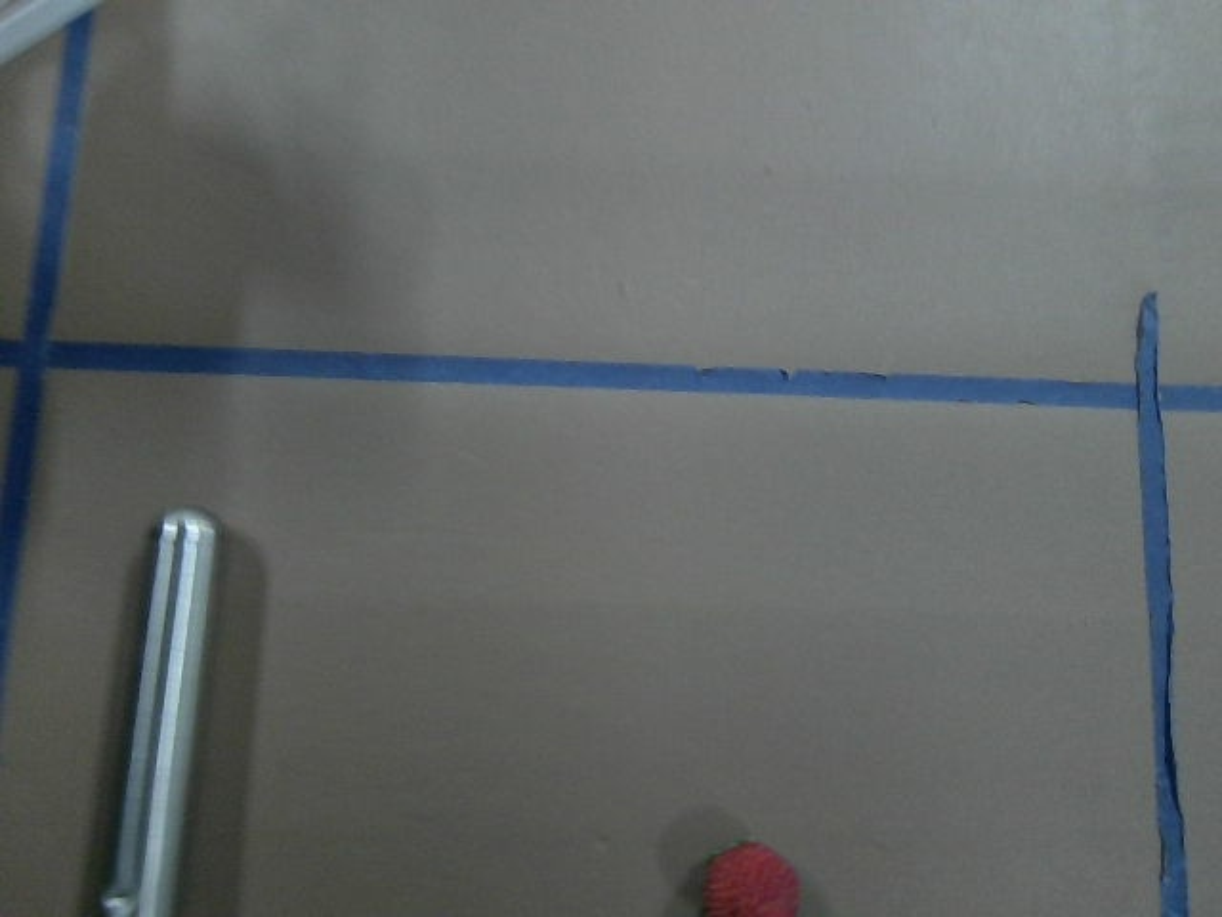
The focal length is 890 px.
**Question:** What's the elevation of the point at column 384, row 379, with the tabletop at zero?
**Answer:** About 0.0 centimetres

